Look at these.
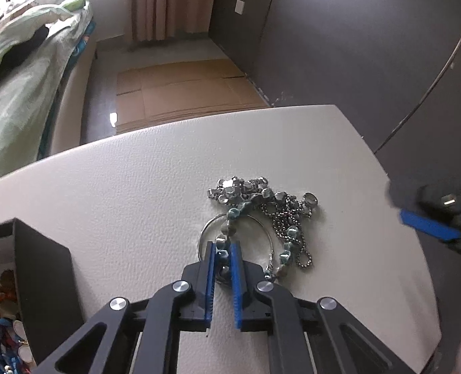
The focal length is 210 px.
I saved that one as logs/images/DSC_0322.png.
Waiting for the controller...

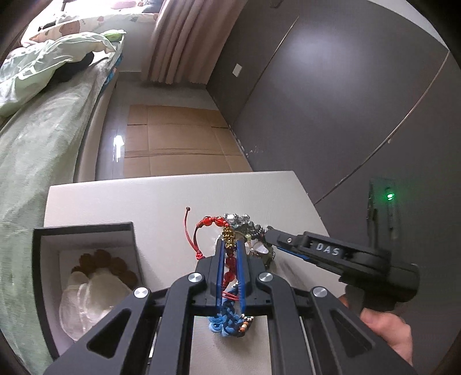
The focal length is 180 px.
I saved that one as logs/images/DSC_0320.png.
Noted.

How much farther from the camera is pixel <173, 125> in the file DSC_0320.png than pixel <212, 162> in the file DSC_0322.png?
0.832 m

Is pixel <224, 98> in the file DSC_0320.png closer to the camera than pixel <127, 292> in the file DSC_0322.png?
no

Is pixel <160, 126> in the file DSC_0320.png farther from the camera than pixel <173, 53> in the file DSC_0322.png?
no

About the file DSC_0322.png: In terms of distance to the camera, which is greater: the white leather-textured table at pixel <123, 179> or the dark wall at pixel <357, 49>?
the dark wall

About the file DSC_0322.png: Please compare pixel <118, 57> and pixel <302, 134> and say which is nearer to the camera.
pixel <302, 134>

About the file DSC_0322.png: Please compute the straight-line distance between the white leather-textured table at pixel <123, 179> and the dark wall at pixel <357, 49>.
0.683 m

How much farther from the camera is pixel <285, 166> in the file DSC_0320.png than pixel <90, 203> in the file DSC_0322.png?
0.698 m

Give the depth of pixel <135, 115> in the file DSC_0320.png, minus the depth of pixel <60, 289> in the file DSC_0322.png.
0.843 m

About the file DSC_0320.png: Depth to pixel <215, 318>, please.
0.150 m

